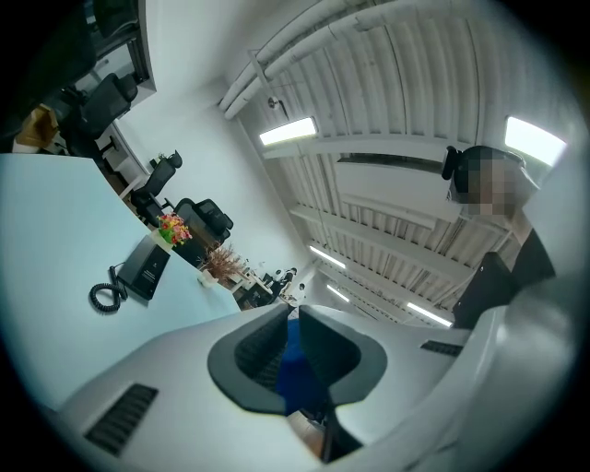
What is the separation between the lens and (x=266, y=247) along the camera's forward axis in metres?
4.420

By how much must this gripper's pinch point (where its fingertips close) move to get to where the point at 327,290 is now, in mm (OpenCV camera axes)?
(1286, 2233, 5417)

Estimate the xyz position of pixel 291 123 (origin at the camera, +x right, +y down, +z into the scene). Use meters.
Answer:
(-0.071, -1.597, 1.640)

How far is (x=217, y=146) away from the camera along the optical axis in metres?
2.637

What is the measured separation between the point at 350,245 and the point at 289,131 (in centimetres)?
353.8

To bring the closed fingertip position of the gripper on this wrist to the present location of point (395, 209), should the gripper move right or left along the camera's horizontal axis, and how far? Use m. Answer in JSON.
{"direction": "right", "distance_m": 1.520}

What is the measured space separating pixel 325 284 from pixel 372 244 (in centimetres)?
326.6

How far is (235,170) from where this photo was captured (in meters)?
3.101

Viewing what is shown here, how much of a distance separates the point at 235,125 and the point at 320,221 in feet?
11.098

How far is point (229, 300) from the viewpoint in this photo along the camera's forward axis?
93.8 centimetres

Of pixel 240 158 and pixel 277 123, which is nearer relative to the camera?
pixel 277 123

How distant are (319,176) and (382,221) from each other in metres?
1.745

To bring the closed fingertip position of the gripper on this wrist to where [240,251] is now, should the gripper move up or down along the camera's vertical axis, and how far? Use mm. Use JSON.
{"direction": "down", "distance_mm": 377}

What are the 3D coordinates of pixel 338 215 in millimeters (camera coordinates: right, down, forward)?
(1142, -576, 3670)

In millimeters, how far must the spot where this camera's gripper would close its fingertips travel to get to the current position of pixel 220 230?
1465

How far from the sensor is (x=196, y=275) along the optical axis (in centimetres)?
77.7

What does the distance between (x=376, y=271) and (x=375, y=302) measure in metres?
1.466

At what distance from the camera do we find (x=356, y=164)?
183.1 centimetres

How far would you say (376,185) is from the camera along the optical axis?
6.020 feet

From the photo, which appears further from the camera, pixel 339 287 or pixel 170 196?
pixel 339 287

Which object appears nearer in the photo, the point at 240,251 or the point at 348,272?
the point at 240,251

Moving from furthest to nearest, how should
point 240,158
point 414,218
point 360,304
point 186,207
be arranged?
point 360,304 → point 240,158 → point 414,218 → point 186,207

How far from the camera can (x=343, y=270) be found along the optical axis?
527.6 centimetres

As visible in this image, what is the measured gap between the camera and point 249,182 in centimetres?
343.9

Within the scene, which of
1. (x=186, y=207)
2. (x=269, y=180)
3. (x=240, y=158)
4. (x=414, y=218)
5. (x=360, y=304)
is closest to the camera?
(x=186, y=207)

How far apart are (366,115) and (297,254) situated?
188.99 inches

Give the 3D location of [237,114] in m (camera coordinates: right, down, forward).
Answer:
(-1.430, -2.935, 2.567)
